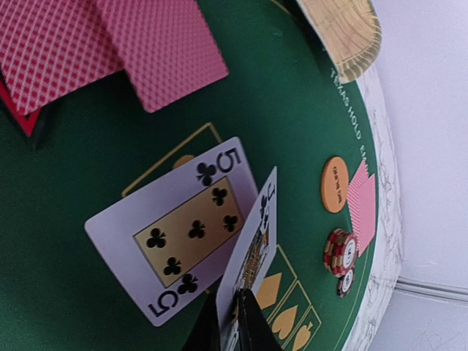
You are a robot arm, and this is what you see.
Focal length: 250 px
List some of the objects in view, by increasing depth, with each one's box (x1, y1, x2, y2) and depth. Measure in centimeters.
red patterned playing card: [0, 0, 123, 116]; 6.5 cm
red patterned playing card: [96, 0, 228, 112]; 9.5 cm
red poker chip: [331, 233, 358, 277]; 19.7 cm
red patterned playing card: [347, 160, 369, 241]; 25.2 cm
red patterned playing card: [358, 174, 377, 257]; 27.0 cm

